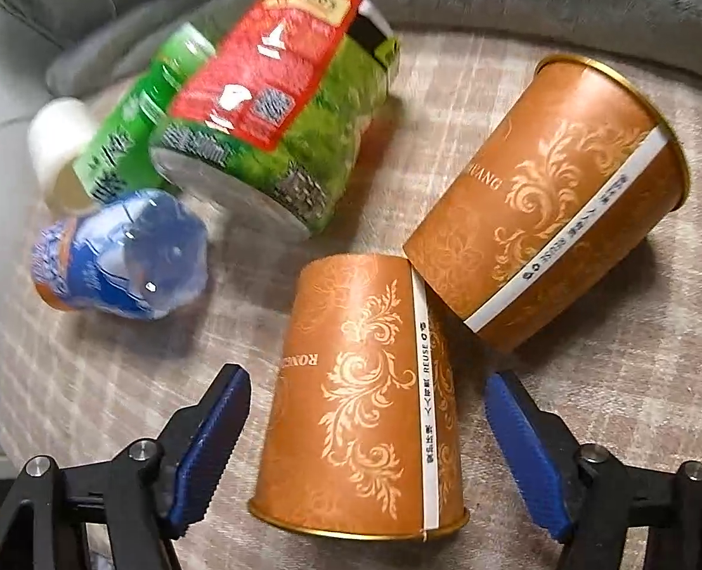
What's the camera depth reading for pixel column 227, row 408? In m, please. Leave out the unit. 0.098
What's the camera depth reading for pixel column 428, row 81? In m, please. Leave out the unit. 0.179
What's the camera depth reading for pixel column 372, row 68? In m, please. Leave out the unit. 0.140
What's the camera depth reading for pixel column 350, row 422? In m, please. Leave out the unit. 0.097
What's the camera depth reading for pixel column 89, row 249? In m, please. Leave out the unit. 0.157
